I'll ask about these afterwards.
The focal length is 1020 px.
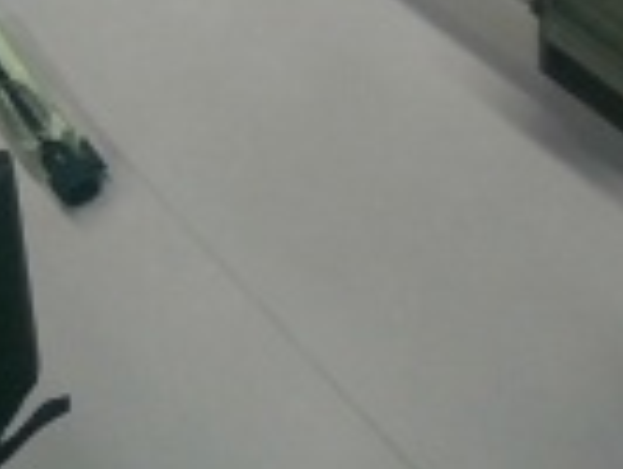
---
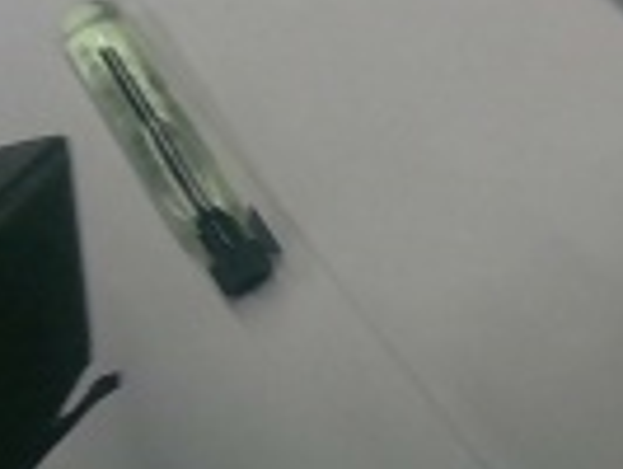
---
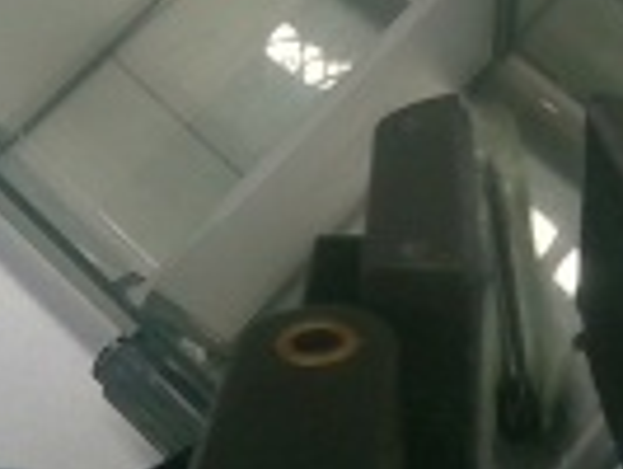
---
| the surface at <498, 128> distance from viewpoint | 6.0 inches. |
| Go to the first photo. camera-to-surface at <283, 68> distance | 7.5 inches. |
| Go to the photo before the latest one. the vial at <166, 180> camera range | 5.9 inches. |
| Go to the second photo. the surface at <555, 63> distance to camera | 5.7 inches. |
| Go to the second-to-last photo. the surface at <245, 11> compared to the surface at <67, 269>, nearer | The surface at <67, 269>. |
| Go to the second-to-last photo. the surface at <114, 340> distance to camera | 6.0 inches. |
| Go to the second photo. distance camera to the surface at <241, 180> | 6.0 inches. |
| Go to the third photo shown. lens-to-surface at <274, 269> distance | 5.0 inches. |
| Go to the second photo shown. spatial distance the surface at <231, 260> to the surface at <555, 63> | 2.1 inches. |
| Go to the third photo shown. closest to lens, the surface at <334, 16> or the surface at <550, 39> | The surface at <550, 39>. |
